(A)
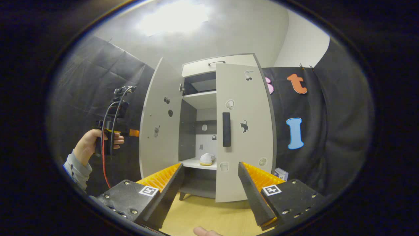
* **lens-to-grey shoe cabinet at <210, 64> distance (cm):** 64.1
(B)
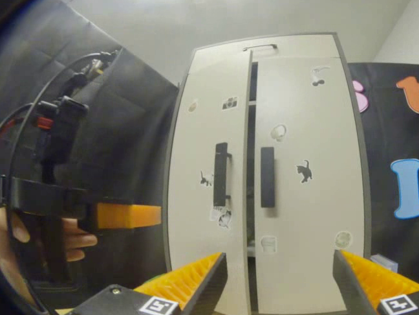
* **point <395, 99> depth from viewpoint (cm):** 69.8
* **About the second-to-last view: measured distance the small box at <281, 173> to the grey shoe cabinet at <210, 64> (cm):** 88.8
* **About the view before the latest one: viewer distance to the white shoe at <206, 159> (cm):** 50.4
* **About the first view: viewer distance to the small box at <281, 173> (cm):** 41.7
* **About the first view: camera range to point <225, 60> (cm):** 62.0
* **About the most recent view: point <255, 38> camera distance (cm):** 65.5
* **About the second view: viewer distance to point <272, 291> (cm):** 39.3
